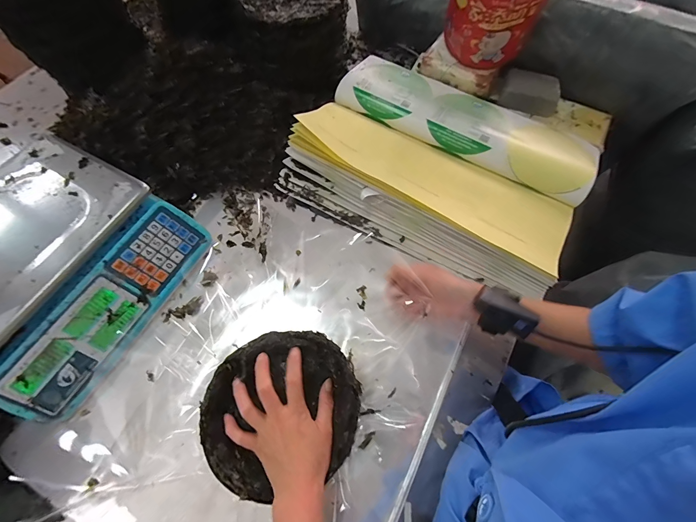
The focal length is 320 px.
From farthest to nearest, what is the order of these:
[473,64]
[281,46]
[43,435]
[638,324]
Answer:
[473,64], [281,46], [43,435], [638,324]

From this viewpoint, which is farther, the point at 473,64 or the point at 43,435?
the point at 473,64

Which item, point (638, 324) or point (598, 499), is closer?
point (598, 499)

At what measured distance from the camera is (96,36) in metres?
0.606

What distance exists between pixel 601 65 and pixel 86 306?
980 mm

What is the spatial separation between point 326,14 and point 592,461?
0.661 metres

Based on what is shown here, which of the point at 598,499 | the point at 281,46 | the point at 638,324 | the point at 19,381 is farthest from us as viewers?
the point at 281,46

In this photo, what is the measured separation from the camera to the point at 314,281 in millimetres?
519

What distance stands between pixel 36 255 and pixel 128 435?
10.78 inches

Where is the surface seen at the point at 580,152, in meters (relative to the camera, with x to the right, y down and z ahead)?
(0.430, -0.200, 0.587)

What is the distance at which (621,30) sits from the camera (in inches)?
22.51

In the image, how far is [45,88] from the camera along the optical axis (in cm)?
70.1

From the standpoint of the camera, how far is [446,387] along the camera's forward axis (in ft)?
1.506

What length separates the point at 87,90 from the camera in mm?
630

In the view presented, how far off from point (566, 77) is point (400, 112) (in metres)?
0.349

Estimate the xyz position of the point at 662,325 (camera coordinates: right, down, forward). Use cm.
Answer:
(27.5, 5.6, 27.7)

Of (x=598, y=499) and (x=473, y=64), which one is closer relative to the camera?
(x=598, y=499)

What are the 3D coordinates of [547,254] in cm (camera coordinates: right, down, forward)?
(32.1, -1.1, 51.0)

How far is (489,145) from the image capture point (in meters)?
0.562

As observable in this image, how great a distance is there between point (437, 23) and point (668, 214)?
0.637 meters

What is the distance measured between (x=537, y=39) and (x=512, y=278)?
46.7 cm

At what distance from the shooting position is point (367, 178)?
0.521 meters

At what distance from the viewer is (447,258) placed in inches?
20.60
